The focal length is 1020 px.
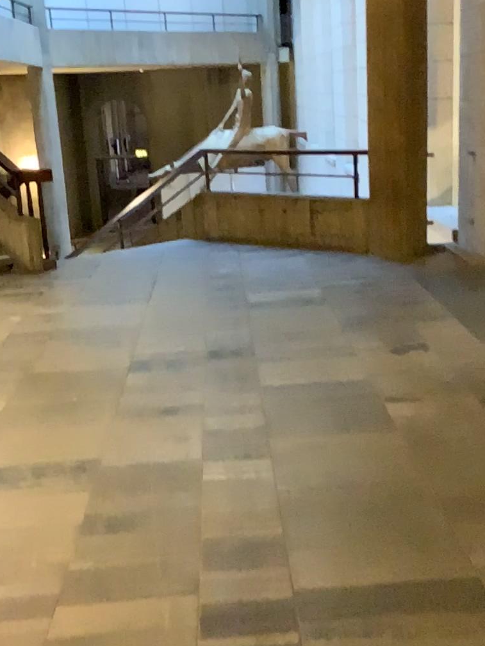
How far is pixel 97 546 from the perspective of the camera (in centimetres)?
367

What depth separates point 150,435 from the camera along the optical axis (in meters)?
4.83

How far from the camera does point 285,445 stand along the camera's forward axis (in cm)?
458

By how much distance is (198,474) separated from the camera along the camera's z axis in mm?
4320

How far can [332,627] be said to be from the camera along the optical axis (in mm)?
2993
